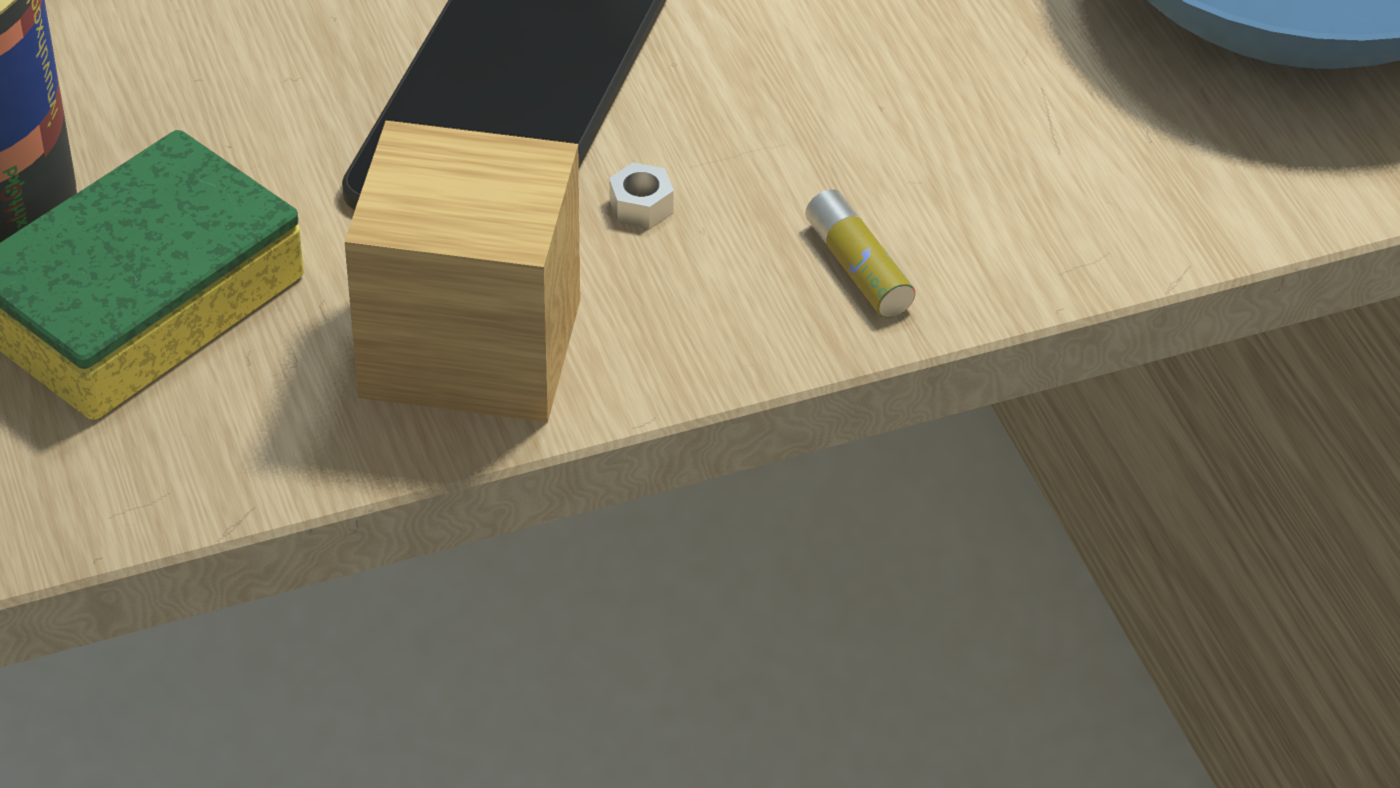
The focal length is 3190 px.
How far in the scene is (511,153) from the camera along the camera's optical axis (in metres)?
0.98

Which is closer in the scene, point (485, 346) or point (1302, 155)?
point (485, 346)

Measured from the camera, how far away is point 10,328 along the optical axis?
39.26 inches

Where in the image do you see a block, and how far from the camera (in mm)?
(465,270), 955 mm

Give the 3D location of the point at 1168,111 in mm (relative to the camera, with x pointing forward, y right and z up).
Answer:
(1104, 162, 98)

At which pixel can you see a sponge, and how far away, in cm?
[142, 271], 99.9 cm

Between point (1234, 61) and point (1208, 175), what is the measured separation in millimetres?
61

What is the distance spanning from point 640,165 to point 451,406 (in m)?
0.12

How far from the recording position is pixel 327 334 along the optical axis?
1.02 m

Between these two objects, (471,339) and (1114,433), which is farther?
(1114,433)

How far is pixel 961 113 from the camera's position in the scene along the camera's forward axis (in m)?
1.10

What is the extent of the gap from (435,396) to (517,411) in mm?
26

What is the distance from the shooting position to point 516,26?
3.663ft

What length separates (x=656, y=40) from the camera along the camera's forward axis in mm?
1125

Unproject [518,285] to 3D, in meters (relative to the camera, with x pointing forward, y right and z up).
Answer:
(0.956, -0.054, 0.033)

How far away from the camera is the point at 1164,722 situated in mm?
1889

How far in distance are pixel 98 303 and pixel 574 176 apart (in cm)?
15.3

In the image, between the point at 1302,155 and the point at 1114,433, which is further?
the point at 1114,433

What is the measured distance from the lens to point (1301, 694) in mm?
1708
